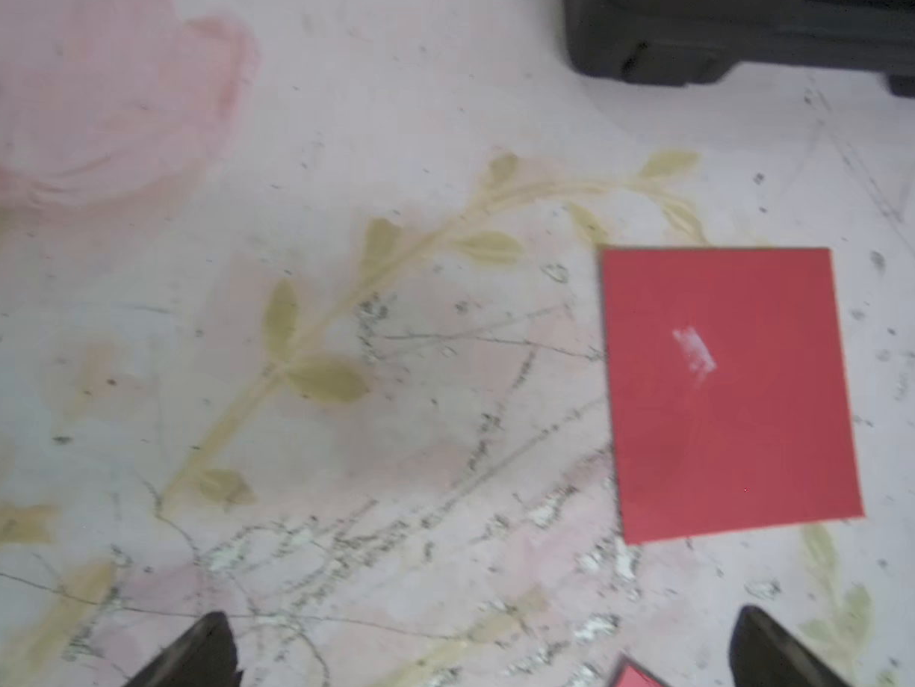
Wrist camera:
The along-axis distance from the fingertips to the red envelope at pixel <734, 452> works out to 0.105 m.
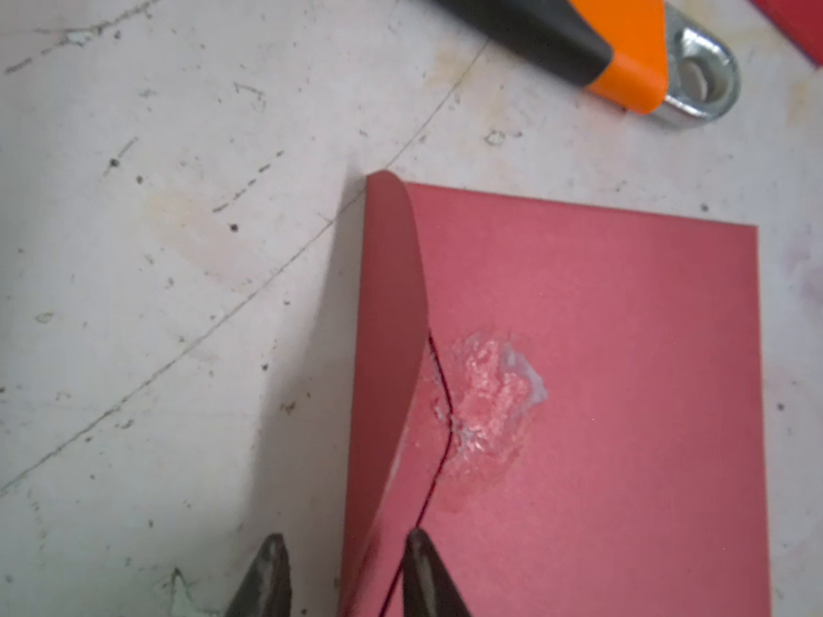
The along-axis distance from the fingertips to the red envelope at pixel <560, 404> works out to 0.030 m.
